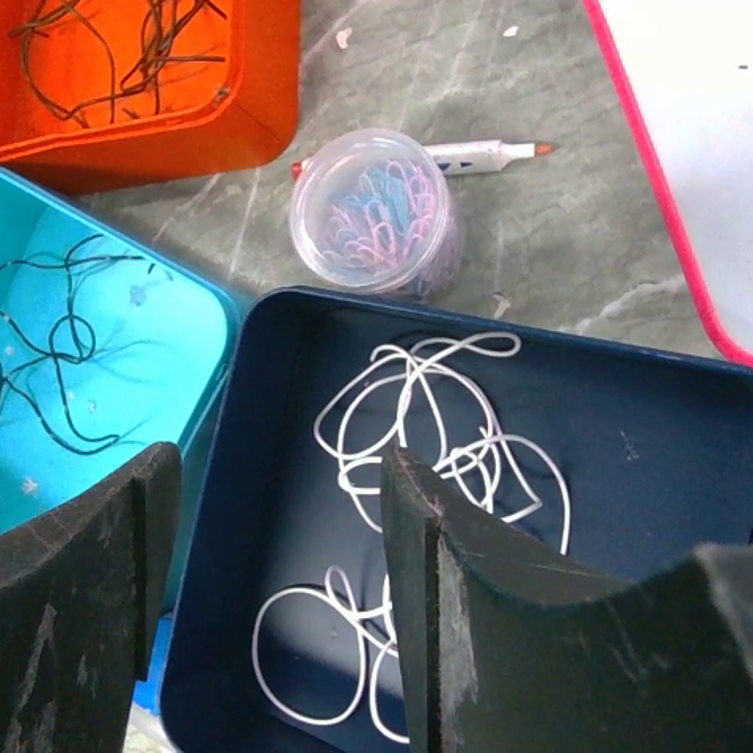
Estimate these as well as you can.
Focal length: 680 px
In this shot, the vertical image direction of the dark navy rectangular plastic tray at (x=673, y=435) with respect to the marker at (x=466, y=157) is down.
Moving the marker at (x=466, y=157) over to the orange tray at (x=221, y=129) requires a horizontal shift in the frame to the left.
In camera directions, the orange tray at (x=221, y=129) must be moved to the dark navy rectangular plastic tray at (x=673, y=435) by 16.8 centimetres right, 12.6 centimetres down and 4.4 centimetres back.
